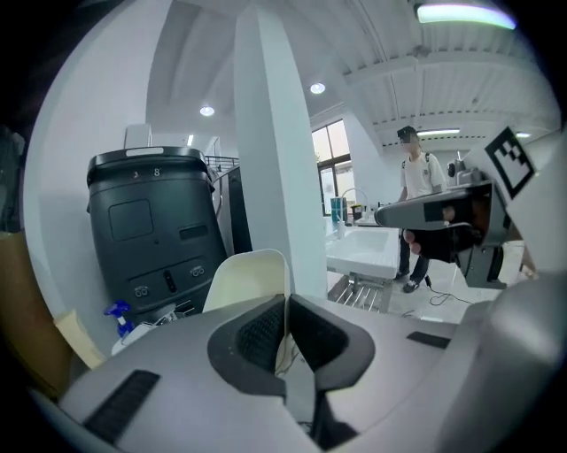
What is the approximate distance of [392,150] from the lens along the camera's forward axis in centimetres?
327.5

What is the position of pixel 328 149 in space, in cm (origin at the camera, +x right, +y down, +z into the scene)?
(176.0, -318.4, 485.7)

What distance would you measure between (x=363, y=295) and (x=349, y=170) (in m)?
5.01

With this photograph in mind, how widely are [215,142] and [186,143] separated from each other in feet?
3.82

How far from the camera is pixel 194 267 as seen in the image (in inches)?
18.50

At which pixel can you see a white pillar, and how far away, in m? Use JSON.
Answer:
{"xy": [274, 167], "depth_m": 0.368}

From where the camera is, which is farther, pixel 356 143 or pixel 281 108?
pixel 356 143

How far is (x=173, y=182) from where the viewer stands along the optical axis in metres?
0.41

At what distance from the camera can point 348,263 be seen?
518 mm

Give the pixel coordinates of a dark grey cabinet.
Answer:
[155,232]

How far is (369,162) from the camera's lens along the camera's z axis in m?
3.91

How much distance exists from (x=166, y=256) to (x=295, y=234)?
47.7 cm

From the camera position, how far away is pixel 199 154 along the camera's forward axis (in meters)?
0.45

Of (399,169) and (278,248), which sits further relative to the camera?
(399,169)

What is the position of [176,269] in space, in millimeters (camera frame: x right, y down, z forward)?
(-413, 159, 417)

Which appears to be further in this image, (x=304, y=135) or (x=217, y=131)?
(x=217, y=131)

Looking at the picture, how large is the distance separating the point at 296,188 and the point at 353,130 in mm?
5464

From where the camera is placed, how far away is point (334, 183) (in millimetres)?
5190

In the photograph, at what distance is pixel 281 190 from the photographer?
14.52 inches

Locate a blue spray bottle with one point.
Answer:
[116,313]
